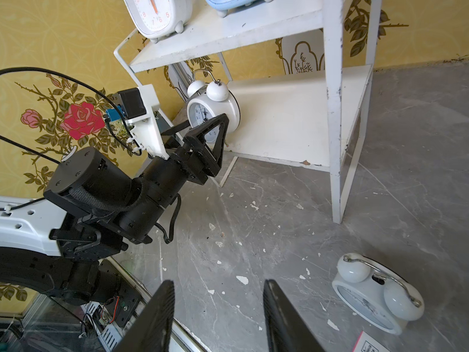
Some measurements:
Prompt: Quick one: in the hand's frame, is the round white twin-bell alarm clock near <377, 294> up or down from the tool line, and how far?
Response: Down 133 millimetres.

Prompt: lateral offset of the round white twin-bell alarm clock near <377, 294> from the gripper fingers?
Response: Right 192 millimetres.

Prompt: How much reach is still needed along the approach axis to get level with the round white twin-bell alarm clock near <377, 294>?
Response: 91 millimetres.

